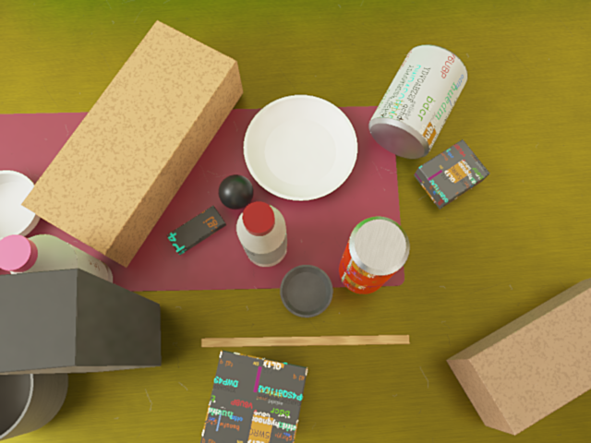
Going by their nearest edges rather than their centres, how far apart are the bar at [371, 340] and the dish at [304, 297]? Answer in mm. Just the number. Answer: 22
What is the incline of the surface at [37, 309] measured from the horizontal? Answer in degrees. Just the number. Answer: 0
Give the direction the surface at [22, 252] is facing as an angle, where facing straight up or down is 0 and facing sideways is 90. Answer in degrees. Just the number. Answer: 0
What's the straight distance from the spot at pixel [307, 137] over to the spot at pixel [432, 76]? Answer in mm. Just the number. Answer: 157
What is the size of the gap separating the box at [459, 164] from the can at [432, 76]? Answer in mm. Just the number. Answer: 7
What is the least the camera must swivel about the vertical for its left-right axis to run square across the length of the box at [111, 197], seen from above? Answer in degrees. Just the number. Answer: 31
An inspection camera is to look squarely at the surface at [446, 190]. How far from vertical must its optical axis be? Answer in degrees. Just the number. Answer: 0
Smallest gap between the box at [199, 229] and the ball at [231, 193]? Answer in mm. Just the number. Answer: 10
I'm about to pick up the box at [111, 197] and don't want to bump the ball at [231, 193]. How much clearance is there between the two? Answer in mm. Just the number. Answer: 46
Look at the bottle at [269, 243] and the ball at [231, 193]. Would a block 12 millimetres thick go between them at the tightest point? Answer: Yes
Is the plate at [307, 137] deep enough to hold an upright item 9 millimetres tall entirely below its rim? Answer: Yes
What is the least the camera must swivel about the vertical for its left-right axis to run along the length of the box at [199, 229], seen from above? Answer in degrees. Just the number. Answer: 34
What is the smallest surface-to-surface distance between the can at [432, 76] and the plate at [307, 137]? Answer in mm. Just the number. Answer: 17
